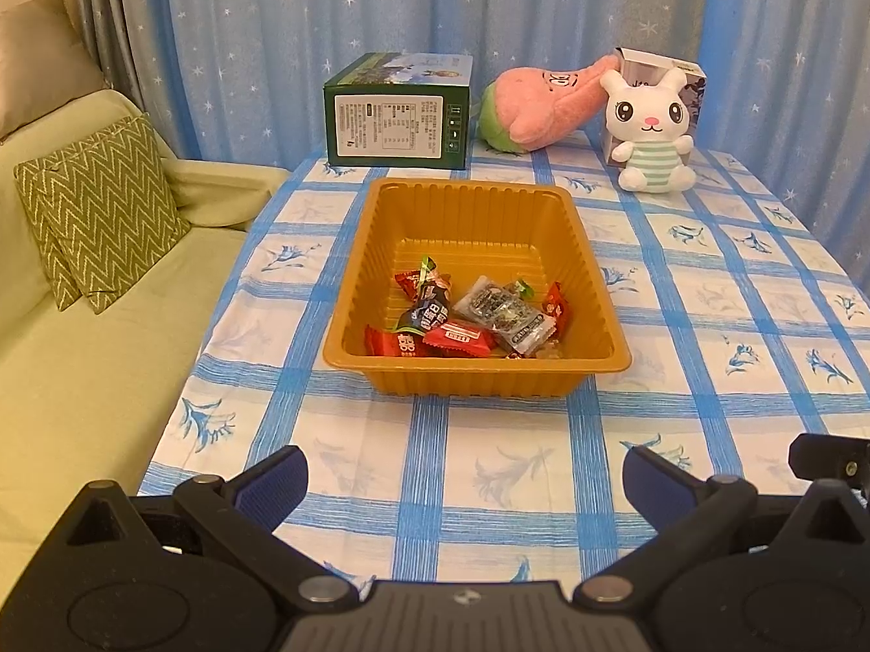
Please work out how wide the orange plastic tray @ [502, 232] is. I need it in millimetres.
Approximately 213 mm
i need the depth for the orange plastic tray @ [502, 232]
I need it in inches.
Approximately 20.8 in
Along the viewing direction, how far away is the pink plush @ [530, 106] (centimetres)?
Approximately 65.3 cm
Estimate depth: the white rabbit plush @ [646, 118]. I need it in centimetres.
Approximately 58.9 cm
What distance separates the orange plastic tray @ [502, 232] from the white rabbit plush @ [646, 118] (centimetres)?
Approximately 28.6 cm
